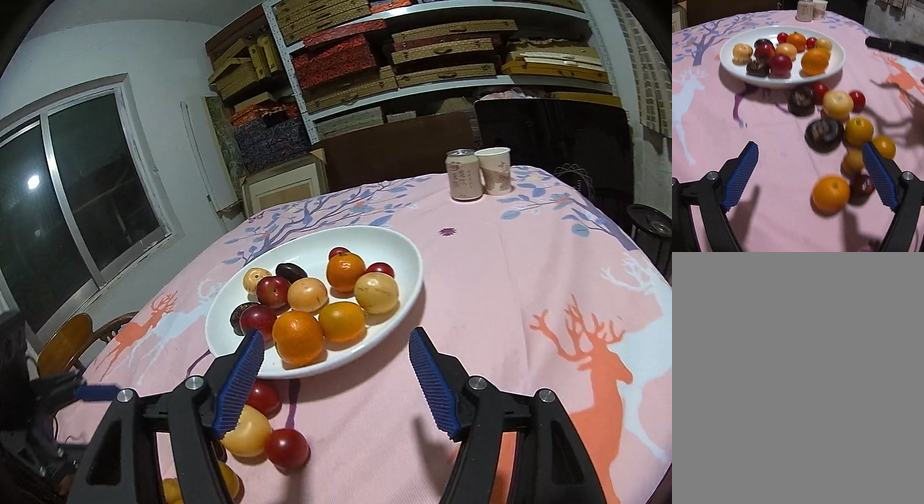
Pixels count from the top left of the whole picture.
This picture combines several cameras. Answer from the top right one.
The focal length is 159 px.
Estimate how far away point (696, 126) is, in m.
0.18
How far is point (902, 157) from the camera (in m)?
0.18
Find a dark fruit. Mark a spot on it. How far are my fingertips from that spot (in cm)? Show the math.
Where the fingertips would meet: pixel (809, 143), depth ~ 13.1 cm
Dark fruit: pixel (824, 134), depth ~ 18.0 cm
Forward = object depth - fingertip depth = 18.0 - 13.1 = 4.9 cm
Right of the fingertips ~ 1.8 cm
Down from the fingertips ~ 0.2 cm
Straight-line distance = sqrt(forward**2 + right**2 + down**2) = sqrt(4.9**2 + 1.8**2 + 0.2**2) = 5.2 cm
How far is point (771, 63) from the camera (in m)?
0.24
